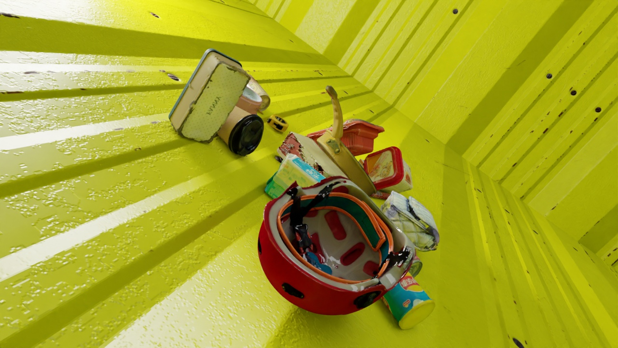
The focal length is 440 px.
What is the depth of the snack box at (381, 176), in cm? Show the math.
Endpoints: (363, 168), (404, 168)
Actual span: about 12.6 cm
Span in the image = 404 - 363 = 41 px
Distance = focal length * actual span / span in the image = 440 * 12.6 / 41 = 135.2 cm
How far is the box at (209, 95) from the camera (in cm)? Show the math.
Endpoints: (232, 58), (185, 138)
Actual span: about 17.7 cm
Span in the image = sqrt((232 - 185)^2 + (138 - 58)^2) = 93 px
Distance = focal length * actual span / span in the image = 440 * 17.7 / 93 = 83.7 cm
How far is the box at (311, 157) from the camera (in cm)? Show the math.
Endpoints: (278, 147), (346, 176)
Actual span: about 16.6 cm
Span in the image = sqrt((346 - 278)^2 + (176 - 147)^2) = 74 px
Distance = focal length * actual span / span in the image = 440 * 16.6 / 74 = 98.7 cm
